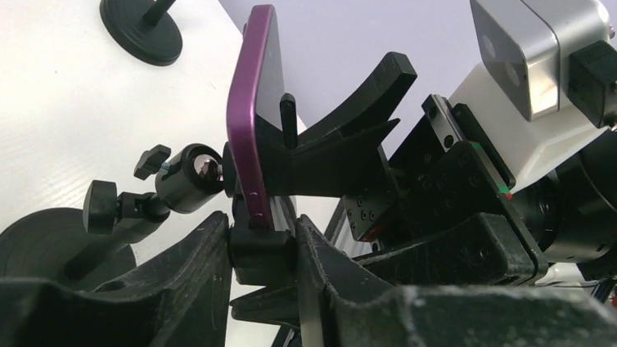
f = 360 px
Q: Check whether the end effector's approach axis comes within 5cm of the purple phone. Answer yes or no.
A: No
